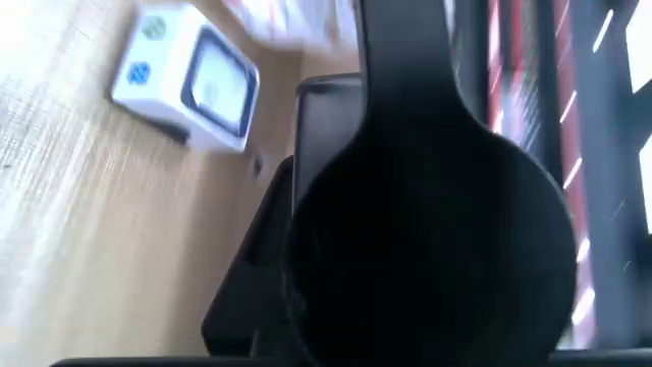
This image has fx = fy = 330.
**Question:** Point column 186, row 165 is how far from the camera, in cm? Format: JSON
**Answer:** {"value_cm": 36.6}

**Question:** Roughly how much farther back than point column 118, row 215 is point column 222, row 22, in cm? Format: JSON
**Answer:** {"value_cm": 12.5}

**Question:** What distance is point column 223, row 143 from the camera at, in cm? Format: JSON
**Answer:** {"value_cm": 33.0}

